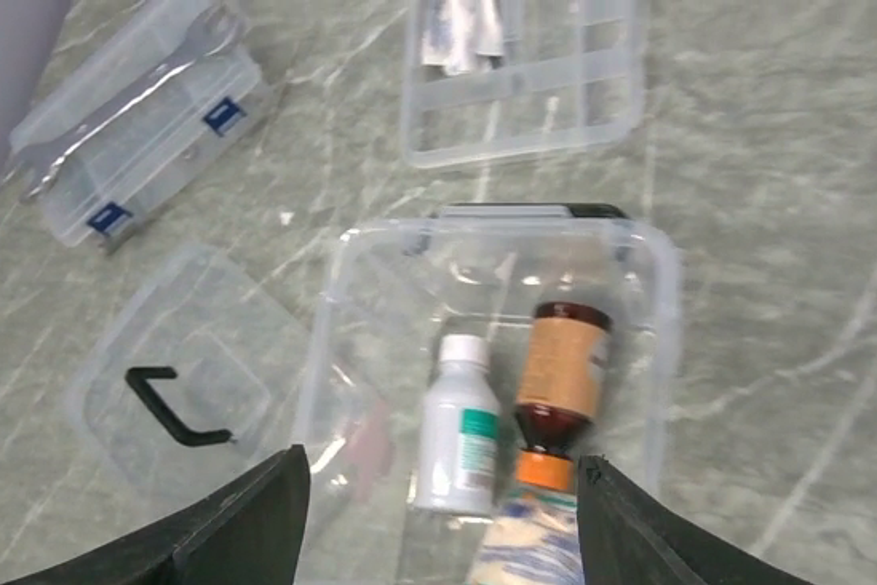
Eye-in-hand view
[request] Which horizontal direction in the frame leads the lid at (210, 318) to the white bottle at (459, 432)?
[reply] right
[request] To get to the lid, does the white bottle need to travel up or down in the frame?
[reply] up
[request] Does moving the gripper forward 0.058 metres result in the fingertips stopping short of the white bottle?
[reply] yes
